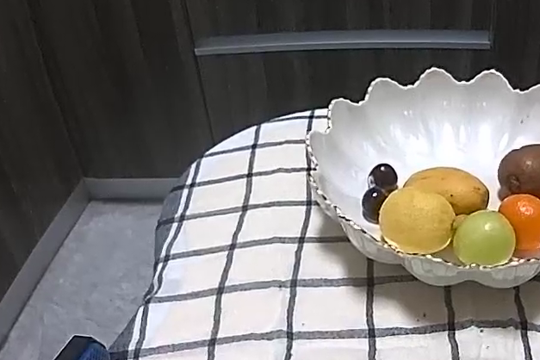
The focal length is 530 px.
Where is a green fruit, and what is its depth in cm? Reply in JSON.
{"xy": [485, 240], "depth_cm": 38.8}
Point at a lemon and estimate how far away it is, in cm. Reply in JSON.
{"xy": [418, 216], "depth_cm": 40.0}
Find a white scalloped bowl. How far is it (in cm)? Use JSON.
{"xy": [442, 120], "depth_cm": 55.4}
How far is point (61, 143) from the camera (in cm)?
117.2
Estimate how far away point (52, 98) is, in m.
1.118
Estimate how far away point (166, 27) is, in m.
1.006
